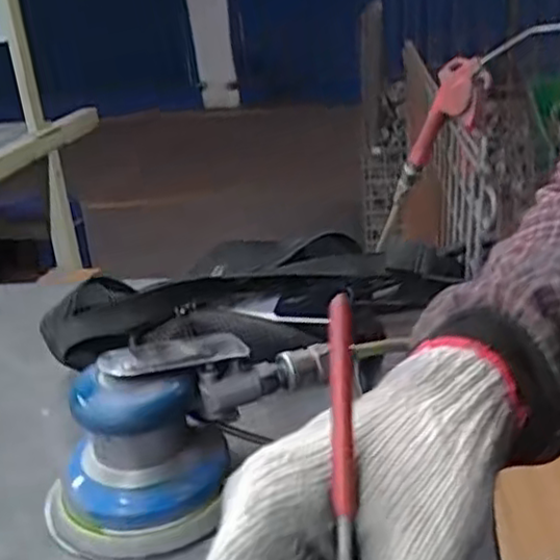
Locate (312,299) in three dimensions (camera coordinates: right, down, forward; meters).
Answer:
(0.026, 0.015, 0.578)

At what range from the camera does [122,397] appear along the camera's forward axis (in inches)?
15.87

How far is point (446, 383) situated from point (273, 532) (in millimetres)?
92

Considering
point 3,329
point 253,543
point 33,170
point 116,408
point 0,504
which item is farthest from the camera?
point 33,170

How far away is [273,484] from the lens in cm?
22.9

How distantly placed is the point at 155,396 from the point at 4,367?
0.28 meters

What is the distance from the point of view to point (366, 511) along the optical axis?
0.758 feet

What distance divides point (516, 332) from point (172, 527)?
0.729ft

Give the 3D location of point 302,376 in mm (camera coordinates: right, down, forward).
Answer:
(14, 59, 451)

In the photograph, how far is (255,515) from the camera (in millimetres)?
224

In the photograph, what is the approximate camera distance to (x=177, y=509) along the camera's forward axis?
1.347 ft

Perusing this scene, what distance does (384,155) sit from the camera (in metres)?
2.71

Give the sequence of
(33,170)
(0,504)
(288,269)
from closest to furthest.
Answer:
(0,504) < (288,269) < (33,170)

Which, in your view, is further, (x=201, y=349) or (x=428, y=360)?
(x=201, y=349)

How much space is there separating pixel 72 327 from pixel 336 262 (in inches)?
8.60

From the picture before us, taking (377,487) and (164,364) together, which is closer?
(377,487)

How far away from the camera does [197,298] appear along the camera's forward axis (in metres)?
0.57

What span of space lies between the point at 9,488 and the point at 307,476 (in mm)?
314

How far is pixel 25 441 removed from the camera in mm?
535

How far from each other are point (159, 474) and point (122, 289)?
7.55 inches

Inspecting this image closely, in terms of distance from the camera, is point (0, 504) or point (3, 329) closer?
point (0, 504)

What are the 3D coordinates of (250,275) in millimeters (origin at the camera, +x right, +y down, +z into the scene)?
(-24, -4, 597)

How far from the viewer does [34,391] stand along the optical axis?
1.957 ft
